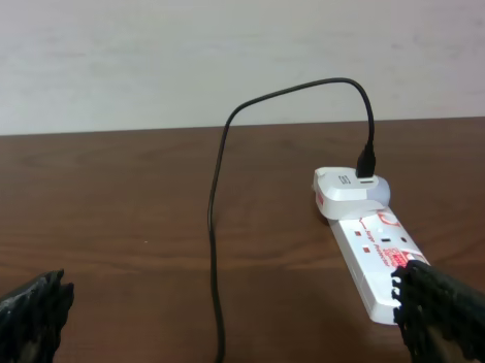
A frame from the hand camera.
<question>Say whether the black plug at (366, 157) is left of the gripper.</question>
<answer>No</answer>
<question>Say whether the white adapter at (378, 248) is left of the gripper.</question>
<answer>No</answer>
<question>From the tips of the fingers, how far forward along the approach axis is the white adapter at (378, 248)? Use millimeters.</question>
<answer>176 mm</answer>
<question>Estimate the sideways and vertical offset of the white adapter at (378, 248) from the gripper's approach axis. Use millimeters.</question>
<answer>Right by 139 mm, then down by 113 mm</answer>
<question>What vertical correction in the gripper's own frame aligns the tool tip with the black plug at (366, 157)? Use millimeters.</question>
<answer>Down by 52 mm</answer>
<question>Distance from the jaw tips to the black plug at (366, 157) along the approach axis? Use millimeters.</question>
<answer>244 mm</answer>
